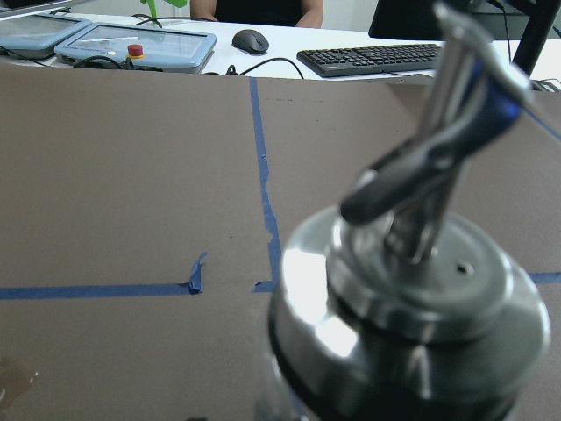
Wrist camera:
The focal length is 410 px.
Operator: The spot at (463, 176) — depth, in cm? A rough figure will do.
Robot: Approx. 44cm.
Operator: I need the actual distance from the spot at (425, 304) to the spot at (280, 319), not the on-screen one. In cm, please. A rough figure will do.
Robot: Approx. 5cm.
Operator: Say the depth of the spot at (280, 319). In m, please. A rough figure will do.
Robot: Approx. 0.14m.
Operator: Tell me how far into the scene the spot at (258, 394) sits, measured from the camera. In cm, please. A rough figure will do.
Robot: Approx. 23cm.
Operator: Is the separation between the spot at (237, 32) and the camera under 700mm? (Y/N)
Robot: N.
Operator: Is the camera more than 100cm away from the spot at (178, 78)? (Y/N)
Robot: N.
